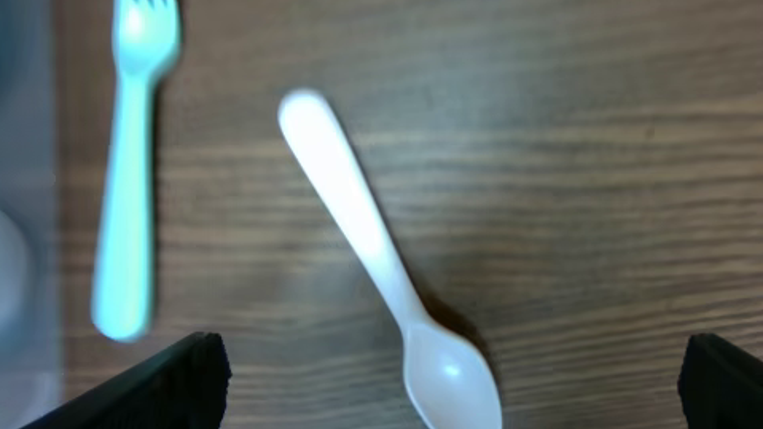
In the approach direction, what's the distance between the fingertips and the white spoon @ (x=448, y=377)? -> Projected onto the approach axis, the distance from the fingertips to the white spoon @ (x=448, y=377) comes to 0.077 m.
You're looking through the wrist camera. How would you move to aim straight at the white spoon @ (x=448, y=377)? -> For a straight-on approach to the white spoon @ (x=448, y=377), shift the end effector 0.000 m right and 0.083 m down.
